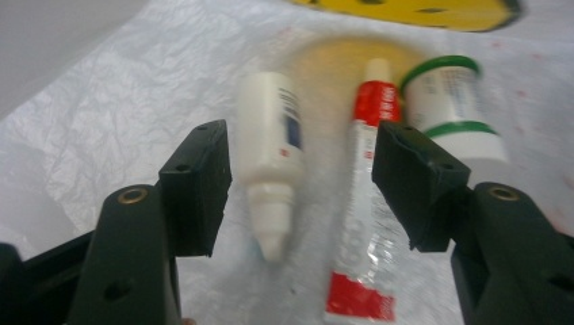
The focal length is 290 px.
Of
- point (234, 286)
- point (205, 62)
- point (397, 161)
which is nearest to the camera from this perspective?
point (397, 161)

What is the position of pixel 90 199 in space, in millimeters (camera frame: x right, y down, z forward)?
(-94, 18, 139)

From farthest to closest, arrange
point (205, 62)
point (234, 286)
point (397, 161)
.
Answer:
1. point (205, 62)
2. point (234, 286)
3. point (397, 161)

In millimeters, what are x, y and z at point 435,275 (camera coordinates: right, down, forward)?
(69, 53, 136)

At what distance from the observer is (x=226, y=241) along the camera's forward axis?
13.6cm

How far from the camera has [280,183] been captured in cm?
13.4

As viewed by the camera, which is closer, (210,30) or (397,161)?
(397,161)

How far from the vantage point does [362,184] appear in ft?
0.458

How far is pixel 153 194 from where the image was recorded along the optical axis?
7.3 centimetres

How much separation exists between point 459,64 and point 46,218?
0.680 feet

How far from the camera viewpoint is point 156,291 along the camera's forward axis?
4.8 centimetres

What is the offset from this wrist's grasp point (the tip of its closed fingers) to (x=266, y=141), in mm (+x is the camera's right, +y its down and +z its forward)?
(-14, -5, 26)

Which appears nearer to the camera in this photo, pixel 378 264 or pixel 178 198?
pixel 178 198

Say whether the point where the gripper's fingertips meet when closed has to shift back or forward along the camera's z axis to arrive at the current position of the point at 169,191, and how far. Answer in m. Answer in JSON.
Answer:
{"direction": "back", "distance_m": 0.034}

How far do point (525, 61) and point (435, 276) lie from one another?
0.519ft

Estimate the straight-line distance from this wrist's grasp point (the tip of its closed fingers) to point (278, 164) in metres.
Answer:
0.025

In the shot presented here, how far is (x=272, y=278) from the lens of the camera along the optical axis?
13.1cm

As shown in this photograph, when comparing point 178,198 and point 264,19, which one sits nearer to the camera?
point 178,198

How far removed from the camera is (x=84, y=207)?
0.137m

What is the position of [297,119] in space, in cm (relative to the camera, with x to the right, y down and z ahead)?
(0.5, -2.1, 14.6)

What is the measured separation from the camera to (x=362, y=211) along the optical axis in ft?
0.452

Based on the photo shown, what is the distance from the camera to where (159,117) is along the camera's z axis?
0.159 m

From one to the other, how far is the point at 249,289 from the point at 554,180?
0.170 metres

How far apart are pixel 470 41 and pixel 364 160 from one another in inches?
5.09

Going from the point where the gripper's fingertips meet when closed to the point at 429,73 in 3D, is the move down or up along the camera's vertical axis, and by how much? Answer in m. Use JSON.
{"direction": "up", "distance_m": 0.039}

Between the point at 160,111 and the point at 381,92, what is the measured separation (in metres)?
0.119

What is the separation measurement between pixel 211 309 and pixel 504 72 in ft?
0.716
